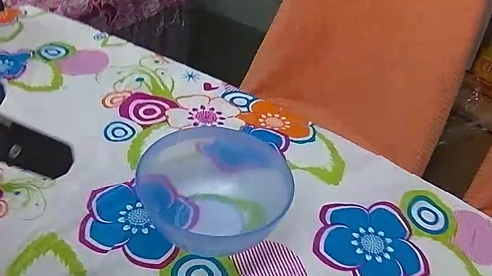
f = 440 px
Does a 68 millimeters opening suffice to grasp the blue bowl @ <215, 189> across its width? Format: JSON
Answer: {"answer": false}
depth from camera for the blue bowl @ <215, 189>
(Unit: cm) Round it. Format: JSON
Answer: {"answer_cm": 34}
